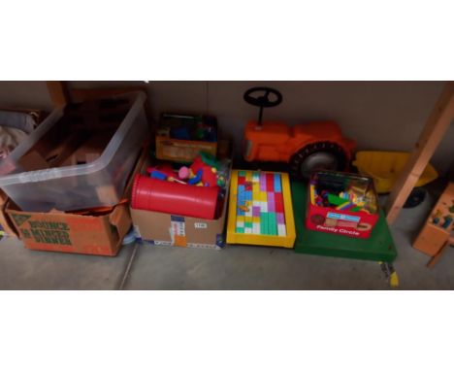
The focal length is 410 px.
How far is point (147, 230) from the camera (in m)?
1.79
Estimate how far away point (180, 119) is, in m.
2.08
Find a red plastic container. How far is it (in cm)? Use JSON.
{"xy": [174, 197], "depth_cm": 168.2}
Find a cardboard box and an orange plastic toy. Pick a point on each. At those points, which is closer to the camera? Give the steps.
Cardboard box: pixel (76, 226), depth ≈ 166.5 cm
Orange plastic toy: pixel (295, 140), depth ≈ 194.3 cm
Depths: 166.5 < 194.3
Closer to the camera: cardboard box
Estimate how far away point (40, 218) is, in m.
1.65
